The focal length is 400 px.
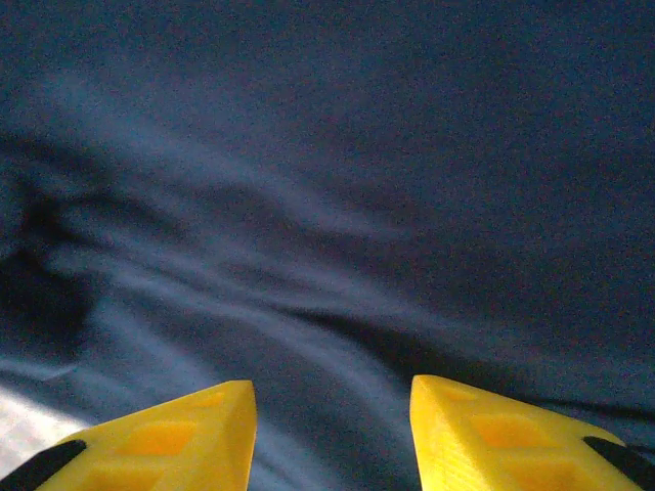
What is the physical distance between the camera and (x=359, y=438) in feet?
0.459

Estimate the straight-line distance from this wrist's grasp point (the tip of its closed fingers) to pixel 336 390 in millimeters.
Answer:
46

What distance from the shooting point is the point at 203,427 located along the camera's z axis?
69mm

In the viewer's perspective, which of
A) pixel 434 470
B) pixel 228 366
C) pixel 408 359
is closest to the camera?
pixel 434 470

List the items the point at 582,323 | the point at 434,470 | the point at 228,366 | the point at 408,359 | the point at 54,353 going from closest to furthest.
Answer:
the point at 434,470 → the point at 582,323 → the point at 408,359 → the point at 228,366 → the point at 54,353

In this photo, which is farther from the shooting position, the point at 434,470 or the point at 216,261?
the point at 216,261

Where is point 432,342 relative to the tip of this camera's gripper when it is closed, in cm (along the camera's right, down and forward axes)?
(2.9, -0.7, 2.4)

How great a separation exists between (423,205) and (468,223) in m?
0.012

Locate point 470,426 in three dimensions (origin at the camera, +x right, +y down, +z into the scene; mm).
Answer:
(24, 31, 68)

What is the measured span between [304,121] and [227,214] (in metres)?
0.040

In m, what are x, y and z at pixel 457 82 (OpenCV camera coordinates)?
(0.029, -0.037, 0.090)

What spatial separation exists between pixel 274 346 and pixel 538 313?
0.085 m

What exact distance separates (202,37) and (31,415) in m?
0.247

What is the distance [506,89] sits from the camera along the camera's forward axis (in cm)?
8.7

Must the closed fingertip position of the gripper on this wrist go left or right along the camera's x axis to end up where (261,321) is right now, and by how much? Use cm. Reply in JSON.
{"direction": "left", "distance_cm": 2.4}

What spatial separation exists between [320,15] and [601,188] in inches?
3.00

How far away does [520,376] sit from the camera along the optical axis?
0.112m

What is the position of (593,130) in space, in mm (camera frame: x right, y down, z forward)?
(57, -25, 85)

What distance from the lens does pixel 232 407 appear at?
0.076m

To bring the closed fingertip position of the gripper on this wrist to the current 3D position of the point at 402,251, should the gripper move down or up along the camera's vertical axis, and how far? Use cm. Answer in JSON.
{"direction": "up", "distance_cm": 3.4}

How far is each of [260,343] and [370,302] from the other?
0.154ft

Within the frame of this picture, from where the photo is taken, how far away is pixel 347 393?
0.135 m

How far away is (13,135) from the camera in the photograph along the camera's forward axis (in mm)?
139

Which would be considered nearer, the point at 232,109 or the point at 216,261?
the point at 232,109

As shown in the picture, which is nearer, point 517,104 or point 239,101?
point 517,104

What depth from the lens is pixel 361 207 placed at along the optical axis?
0.363 ft

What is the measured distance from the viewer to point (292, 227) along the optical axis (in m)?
0.120
